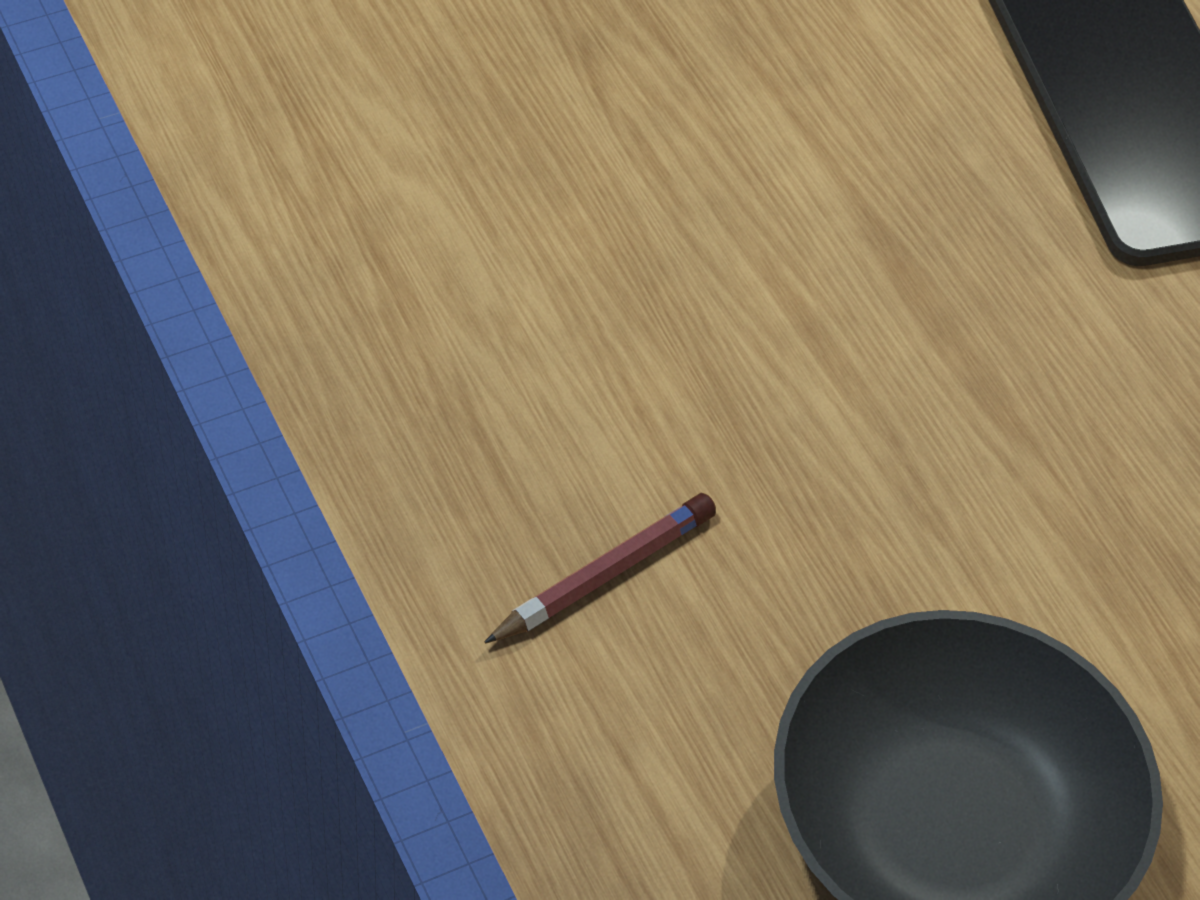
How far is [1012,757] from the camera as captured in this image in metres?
0.766

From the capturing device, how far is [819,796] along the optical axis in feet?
2.449

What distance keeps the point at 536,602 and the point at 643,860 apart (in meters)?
0.089

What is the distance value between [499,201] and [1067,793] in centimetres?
28.7

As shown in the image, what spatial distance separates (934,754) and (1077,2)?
0.326m

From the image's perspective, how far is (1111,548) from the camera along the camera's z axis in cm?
81.7

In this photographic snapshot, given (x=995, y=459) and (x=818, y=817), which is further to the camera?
(x=995, y=459)

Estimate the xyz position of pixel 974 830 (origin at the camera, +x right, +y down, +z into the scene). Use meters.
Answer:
(0.111, 0.112, 0.751)

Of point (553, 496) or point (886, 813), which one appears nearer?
point (886, 813)

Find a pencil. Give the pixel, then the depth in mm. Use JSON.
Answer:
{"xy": [606, 567], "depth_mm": 791}

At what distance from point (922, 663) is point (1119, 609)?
7.6cm

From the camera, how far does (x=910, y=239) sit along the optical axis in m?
0.887

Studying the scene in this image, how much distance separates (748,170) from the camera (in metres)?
0.901

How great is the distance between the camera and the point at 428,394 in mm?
836

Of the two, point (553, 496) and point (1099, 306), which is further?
point (1099, 306)

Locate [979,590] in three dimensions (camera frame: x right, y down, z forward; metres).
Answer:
(0.120, 0.044, 0.805)

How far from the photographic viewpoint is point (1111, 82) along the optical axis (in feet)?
3.037

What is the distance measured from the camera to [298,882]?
75.4 centimetres
